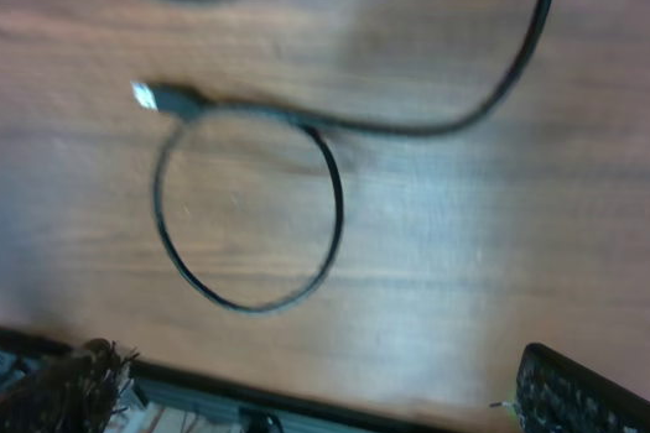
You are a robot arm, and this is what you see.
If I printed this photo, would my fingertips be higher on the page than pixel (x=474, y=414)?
Yes.

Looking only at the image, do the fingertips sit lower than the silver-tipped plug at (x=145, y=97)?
Yes.

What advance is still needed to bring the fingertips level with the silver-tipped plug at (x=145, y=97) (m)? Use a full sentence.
The silver-tipped plug at (x=145, y=97) lies ahead of the gripper tips, along the gripper axis, by 0.161 metres.

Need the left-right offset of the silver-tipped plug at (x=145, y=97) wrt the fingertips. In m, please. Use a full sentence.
Measured sideways from the fingers, the position of the silver-tipped plug at (x=145, y=97) is 0.102 metres left.

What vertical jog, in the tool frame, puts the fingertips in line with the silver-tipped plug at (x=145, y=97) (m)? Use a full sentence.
In the wrist view, the vertical jog that puts the tool tip in line with the silver-tipped plug at (x=145, y=97) is 0.038 metres up.

